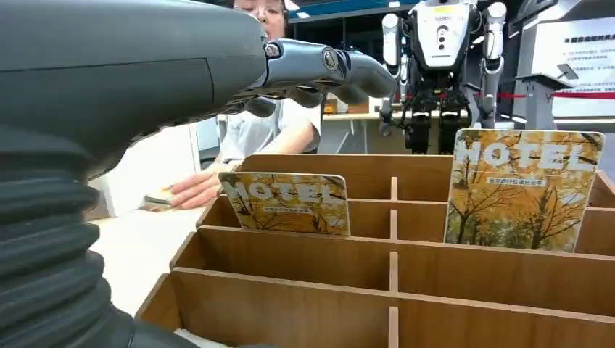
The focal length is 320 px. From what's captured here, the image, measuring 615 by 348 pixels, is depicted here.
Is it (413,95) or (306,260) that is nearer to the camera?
(306,260)

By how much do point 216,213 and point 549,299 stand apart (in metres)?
0.160

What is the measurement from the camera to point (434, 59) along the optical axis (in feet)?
6.775

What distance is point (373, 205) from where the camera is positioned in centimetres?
15.8

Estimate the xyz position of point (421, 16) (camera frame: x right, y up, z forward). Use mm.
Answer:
(754, 1051, 2048)

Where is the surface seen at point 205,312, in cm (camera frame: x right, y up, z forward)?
(-4.6, -6.2, 14.3)

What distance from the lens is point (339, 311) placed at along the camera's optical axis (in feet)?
0.398

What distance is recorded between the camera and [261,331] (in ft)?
0.447

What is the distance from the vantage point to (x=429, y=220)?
0.154 m

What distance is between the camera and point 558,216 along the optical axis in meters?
0.139

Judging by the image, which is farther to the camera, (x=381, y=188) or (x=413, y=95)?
(x=413, y=95)

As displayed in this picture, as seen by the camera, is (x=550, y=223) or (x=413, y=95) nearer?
(x=550, y=223)

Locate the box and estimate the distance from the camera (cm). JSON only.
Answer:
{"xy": [305, 261], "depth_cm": 14.9}

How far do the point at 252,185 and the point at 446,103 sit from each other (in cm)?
246.4

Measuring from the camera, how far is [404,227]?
0.157 metres

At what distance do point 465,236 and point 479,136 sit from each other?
0.048 m

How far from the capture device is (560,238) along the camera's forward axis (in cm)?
14.1

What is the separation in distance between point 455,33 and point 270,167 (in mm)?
2249
